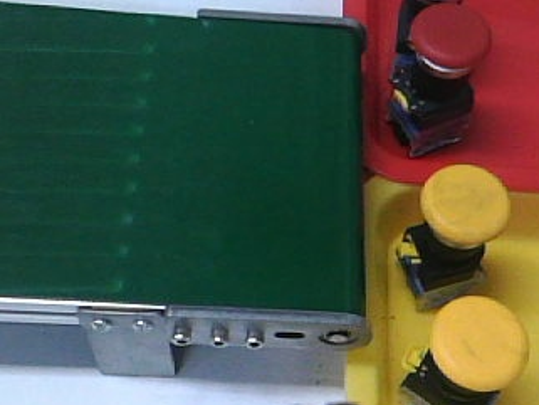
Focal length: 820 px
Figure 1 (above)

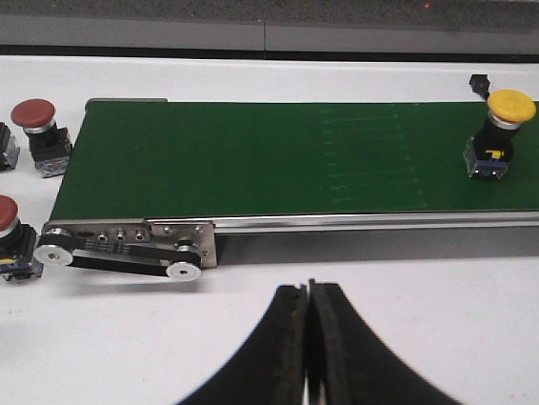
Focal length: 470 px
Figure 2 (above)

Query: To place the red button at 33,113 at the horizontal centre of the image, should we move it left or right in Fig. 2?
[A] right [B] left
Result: A
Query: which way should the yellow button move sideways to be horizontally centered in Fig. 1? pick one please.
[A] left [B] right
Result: A
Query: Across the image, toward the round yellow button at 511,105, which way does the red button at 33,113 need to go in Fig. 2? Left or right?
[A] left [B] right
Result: B
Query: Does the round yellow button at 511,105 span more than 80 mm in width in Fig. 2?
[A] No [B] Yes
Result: A
